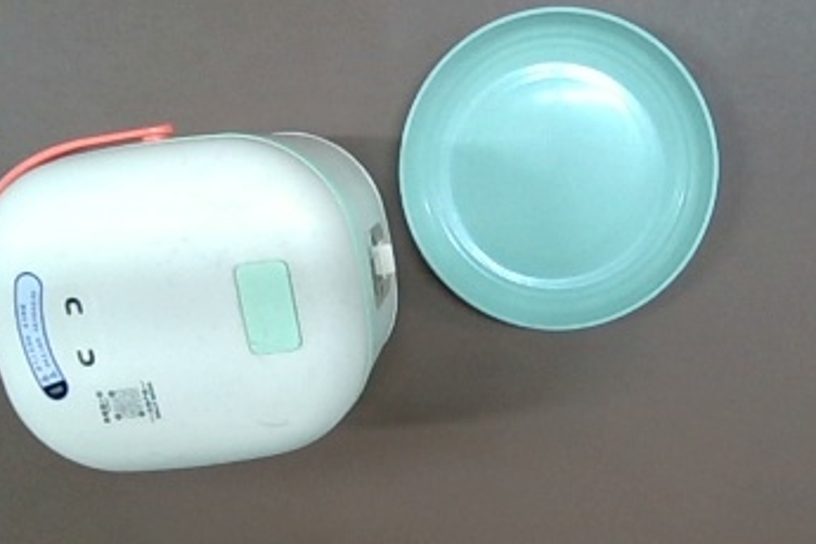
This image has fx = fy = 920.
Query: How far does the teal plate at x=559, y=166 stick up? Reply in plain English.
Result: I'd say 1.9 cm.
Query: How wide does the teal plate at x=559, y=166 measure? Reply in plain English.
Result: 19.9 cm, roughly.
